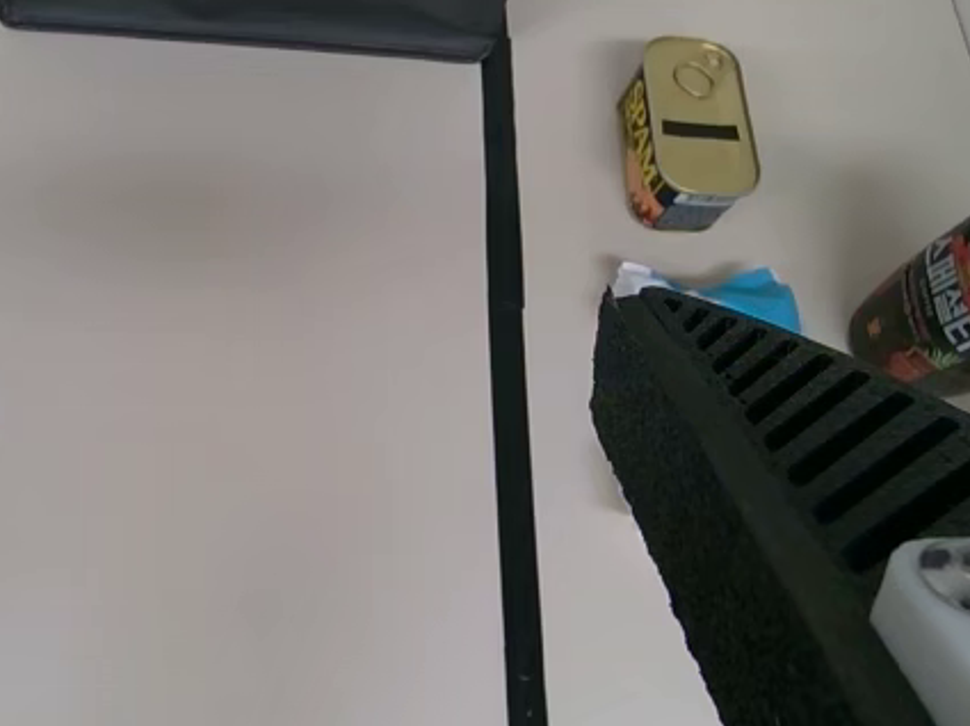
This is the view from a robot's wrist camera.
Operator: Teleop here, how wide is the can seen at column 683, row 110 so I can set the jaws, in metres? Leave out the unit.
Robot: 0.065
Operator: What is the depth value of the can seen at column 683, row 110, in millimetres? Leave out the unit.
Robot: 481
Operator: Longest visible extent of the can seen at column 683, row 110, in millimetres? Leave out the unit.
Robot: 110
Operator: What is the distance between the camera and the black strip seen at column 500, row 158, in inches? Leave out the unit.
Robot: 20.1
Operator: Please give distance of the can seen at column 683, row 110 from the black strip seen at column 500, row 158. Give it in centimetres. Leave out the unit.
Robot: 10.1
